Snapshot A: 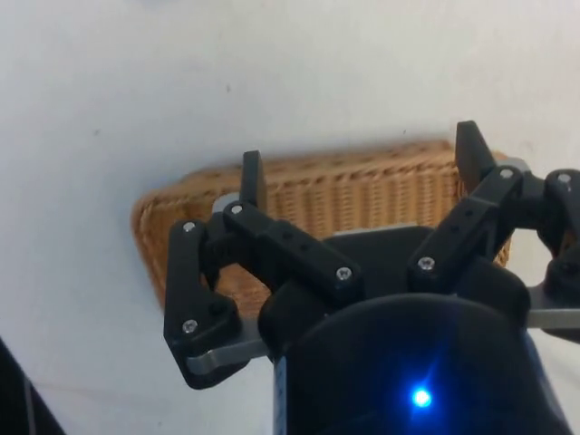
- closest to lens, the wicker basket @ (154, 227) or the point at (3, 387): wicker basket @ (154, 227)
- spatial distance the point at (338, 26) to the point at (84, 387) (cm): 49.6
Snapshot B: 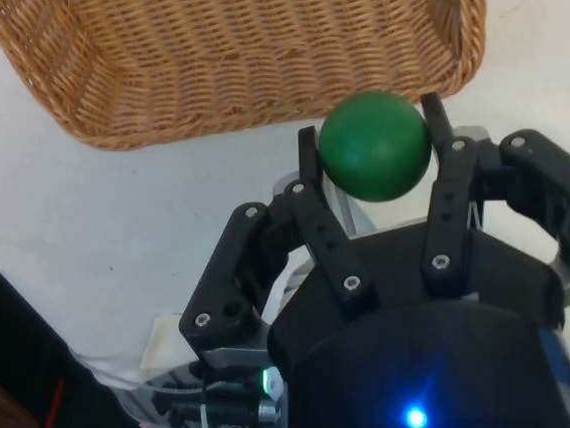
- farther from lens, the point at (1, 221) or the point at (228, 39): point at (1, 221)
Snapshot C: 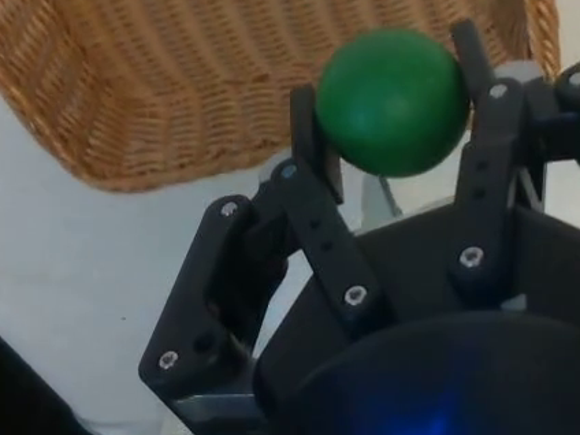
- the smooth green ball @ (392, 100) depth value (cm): 19.0
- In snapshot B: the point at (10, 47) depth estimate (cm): 39.3
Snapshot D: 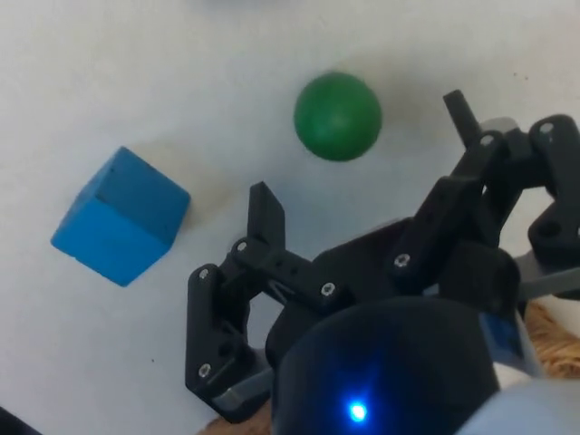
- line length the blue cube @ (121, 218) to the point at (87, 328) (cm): 17.9
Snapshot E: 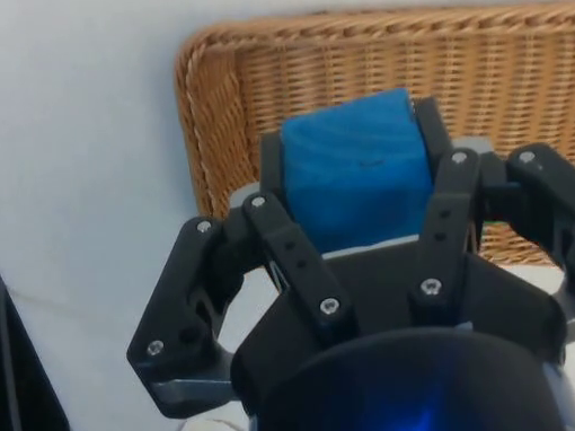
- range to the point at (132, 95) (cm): 48.6
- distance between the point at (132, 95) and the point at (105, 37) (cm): 4.4
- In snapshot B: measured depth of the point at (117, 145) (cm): 45.0
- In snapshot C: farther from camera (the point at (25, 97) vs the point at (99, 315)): point at (99, 315)
